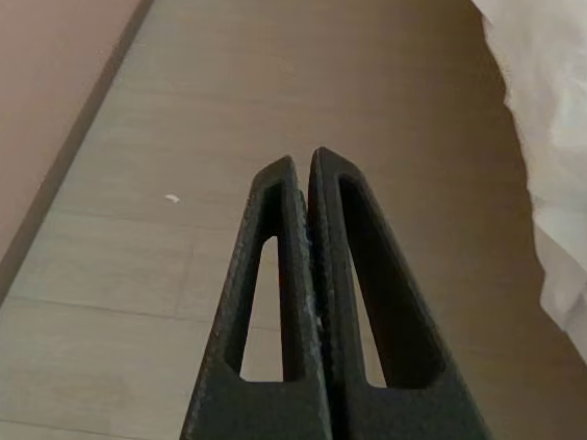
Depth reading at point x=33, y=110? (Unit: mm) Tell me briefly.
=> Close to 1044 millimeters.
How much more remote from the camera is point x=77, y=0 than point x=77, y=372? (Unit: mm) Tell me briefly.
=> 273 millimeters.
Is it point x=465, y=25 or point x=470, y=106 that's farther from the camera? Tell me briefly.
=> It would be point x=465, y=25.
